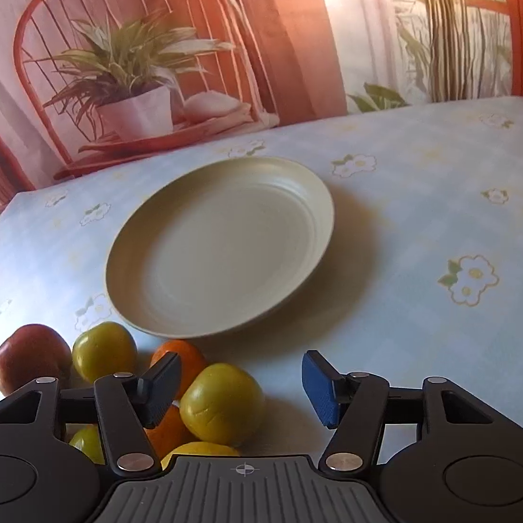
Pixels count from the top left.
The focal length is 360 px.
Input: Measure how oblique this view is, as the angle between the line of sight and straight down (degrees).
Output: 44
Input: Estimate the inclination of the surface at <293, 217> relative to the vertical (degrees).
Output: 77
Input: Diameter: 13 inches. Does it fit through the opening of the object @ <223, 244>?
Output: No.
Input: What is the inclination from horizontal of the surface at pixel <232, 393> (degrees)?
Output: 34
